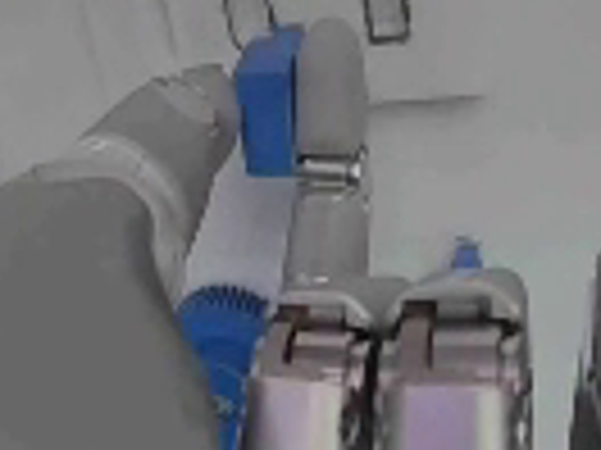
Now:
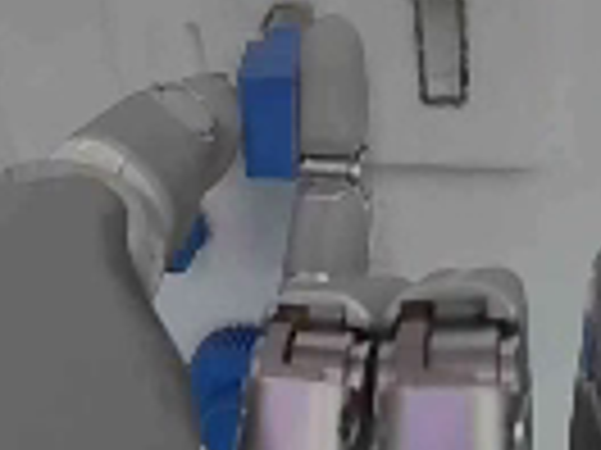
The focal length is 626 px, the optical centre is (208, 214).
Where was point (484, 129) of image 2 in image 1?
[428, 62]
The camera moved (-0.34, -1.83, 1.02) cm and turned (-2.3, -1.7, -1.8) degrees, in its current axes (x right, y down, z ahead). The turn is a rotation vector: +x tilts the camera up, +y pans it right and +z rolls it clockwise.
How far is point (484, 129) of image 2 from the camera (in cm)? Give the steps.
Match in image 1: (428, 62)
Lens distortion: too large to triangulate
Depth by eye: about 13.4 cm
